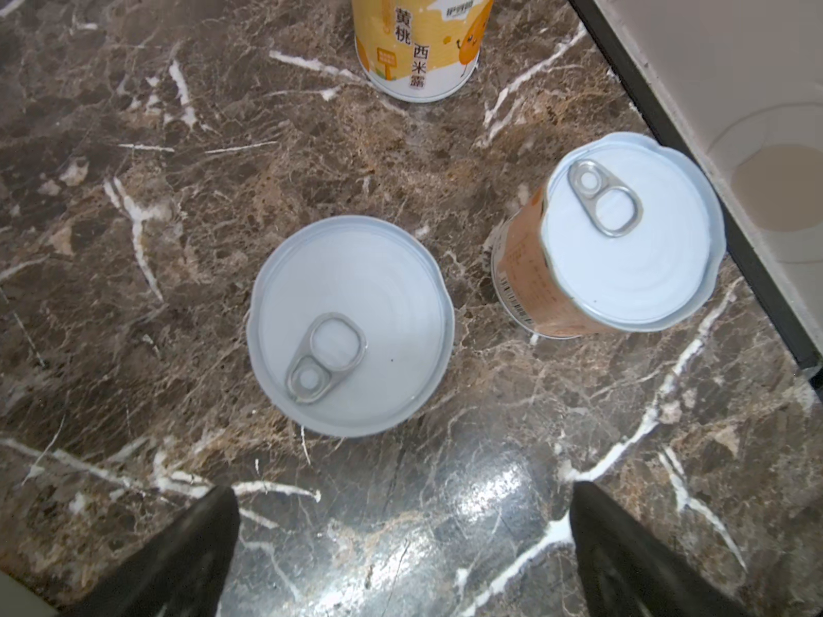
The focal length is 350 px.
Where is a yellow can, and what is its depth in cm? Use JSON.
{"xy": [419, 39], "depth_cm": 16.3}
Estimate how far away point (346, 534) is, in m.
0.174
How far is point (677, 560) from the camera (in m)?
0.066
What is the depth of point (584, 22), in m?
0.216
